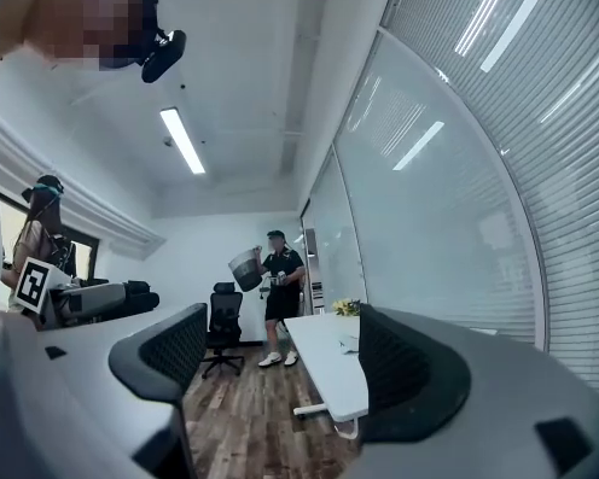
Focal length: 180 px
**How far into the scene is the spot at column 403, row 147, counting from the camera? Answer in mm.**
approximately 821 millimetres

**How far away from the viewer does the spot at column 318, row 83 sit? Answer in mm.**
approximately 1661 millimetres

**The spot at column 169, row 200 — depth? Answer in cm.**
approximately 320.8 centimetres

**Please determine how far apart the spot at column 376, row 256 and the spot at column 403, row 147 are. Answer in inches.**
approximately 27.6 inches

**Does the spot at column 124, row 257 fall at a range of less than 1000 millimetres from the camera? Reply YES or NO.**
NO

